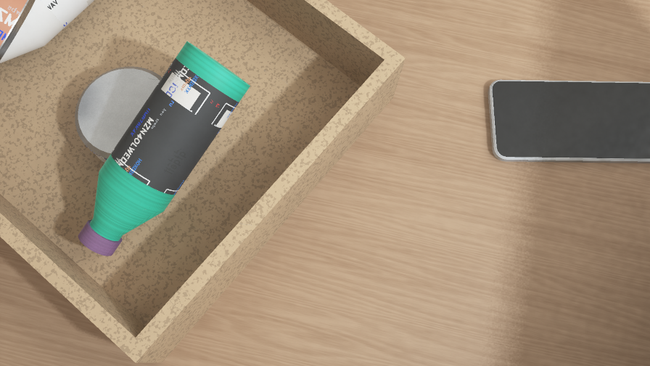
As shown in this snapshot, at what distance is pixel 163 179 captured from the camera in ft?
1.460

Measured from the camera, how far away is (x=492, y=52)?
56.2 centimetres

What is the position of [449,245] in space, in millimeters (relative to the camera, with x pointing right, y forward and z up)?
(106, 510, -53)

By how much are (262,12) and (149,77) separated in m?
0.129

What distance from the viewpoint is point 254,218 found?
0.436 m

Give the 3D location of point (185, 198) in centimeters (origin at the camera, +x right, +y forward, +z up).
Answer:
(-11.9, 51.4, -1.3)

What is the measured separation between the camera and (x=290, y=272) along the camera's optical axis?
500 millimetres

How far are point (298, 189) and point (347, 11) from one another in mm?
200

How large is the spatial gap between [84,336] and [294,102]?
26.3cm

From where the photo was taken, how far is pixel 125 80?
505 mm

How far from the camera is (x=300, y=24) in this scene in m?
0.530

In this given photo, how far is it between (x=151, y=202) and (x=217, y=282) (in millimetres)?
78

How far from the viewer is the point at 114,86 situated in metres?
0.504

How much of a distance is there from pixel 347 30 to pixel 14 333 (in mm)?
361

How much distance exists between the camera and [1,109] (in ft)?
1.750

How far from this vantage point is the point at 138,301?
0.488m

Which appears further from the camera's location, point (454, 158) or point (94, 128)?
point (454, 158)

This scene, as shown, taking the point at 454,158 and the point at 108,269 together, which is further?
the point at 454,158

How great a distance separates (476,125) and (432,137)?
42 mm

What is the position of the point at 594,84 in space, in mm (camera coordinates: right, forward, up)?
(245, 546, 89)
